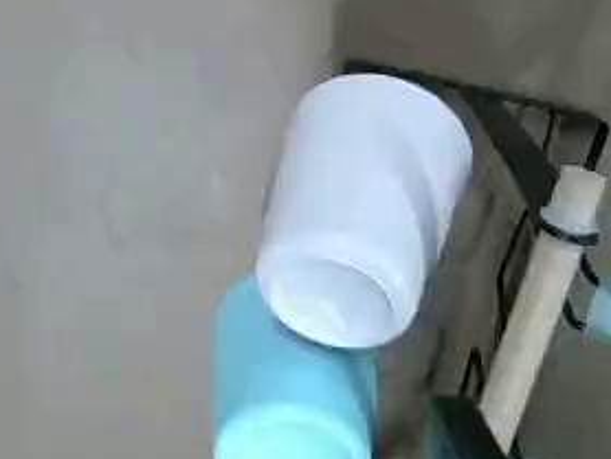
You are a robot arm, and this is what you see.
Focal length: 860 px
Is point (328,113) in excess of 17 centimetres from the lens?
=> yes
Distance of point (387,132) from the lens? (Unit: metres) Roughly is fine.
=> 0.32
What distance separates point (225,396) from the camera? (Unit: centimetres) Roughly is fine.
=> 32
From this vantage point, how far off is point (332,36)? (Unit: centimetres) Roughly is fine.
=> 42
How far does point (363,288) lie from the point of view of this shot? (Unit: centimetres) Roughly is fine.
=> 30
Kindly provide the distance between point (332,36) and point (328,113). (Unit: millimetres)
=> 109
